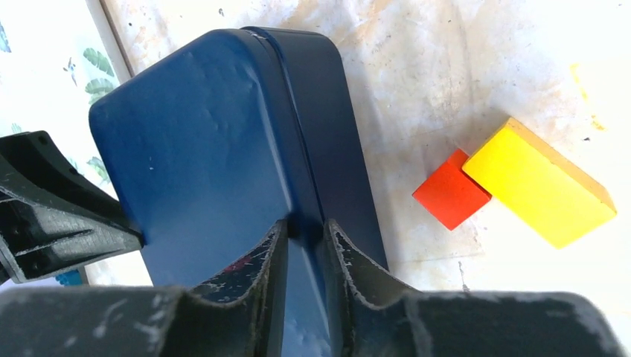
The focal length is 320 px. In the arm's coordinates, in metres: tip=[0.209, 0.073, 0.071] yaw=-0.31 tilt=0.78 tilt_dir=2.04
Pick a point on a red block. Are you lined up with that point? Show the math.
Red block: pixel (450, 193)
Where the gripper would land if lowered straight down: (339, 204)
Gap right in the picture ≈ 0.053 m
Gap up in the picture ≈ 0.016 m
Picture right, in the arm's axes = (cos(yaw), sin(yaw)) = (cos(-0.31), sin(-0.31)) = (0.952, -0.305)
Picture up, in the arm's axes = (-sin(yaw), cos(yaw)) = (0.305, 0.952)
Move = gap right × picture right + gap up × picture up = 0.053 × (0.952, -0.305) + 0.016 × (0.305, 0.952) = (0.055, -0.001) m
New position = tip + move = (0.209, 0.073) + (0.055, -0.001) = (0.264, 0.072) m
Distance to move = √(0.055² + (-0.001)²) = 0.055 m
Lined up (within 0.02 m)? 0.055 ≥ 0.02, so no
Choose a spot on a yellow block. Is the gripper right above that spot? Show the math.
Yellow block: pixel (551, 193)
Where the gripper would land if lowered straight down: (339, 204)
Gap right in the picture ≈ 0.090 m
Gap up in the picture ≈ 0.025 m
Picture right, in the arm's axes = (cos(yaw), sin(yaw)) = (cos(-0.31), sin(-0.31)) = (0.952, -0.305)
Picture up, in the arm's axes = (-sin(yaw), cos(yaw)) = (0.305, 0.952)
Move = gap right × picture right + gap up × picture up = 0.090 × (0.952, -0.305) + 0.025 × (0.305, 0.952) = (0.093, -0.004) m
New position = tip + move = (0.209, 0.073) + (0.093, -0.004) = (0.302, 0.069) m
Distance to move = √(0.093² + (-0.004)²) = 0.093 m
Lined up (within 0.02 m)? 0.093 ≥ 0.02, so no
